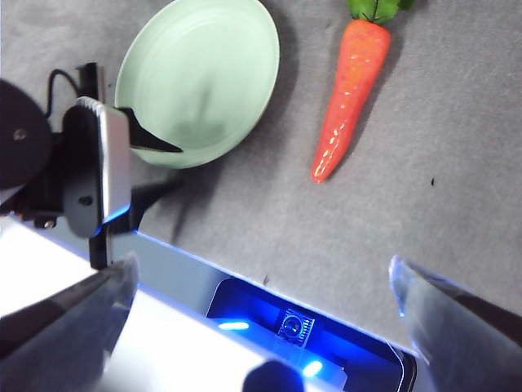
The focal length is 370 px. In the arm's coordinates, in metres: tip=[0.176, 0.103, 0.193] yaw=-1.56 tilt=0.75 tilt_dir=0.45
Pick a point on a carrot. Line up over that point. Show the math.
Carrot: at (350, 89)
Going straight down, the gripper lands at: (349, 288)
Offset right in the picture ~ 0.016 m
Offset up in the picture ~ 0.158 m
Picture right, in the arm's axes = (cos(yaw), sin(yaw)) = (cos(-1.56), sin(-1.56)) = (0.011, -1.000)
Picture up, in the arm's axes = (-sin(yaw), cos(yaw)) = (1.000, 0.011)
Move = offset right * picture right + offset up * picture up = 0.016 * (0.011, -1.000) + 0.158 * (1.000, 0.011) = (0.158, -0.014) m
Target = tip + move = (0.176, 0.103) + (0.158, -0.014) = (0.334, 0.089) m
Length of the move = sqrt(0.158**2 + (-0.014)**2) = 0.159 m
Lined up already (within 0.02 m)? 0.159 >= 0.02, so no
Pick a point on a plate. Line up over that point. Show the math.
Plate: at (205, 74)
Going straight down, the gripper lands at: (349, 288)
Offset right in the picture ~ -0.145 m
Offset up in the picture ~ 0.233 m
Picture right, in the arm's axes = (cos(yaw), sin(yaw)) = (cos(-1.56), sin(-1.56)) = (0.011, -1.000)
Picture up, in the arm's axes = (-sin(yaw), cos(yaw)) = (1.000, 0.011)
Move = offset right * picture right + offset up * picture up = -0.145 * (0.011, -1.000) + 0.233 * (1.000, 0.011) = (0.231, 0.148) m
Target = tip + move = (0.176, 0.103) + (0.231, 0.148) = (0.407, 0.251) m
Length of the move = sqrt(0.231**2 + 0.148**2) = 0.274 m
Lined up already (within 0.02 m)? 0.274 >= 0.02, so no
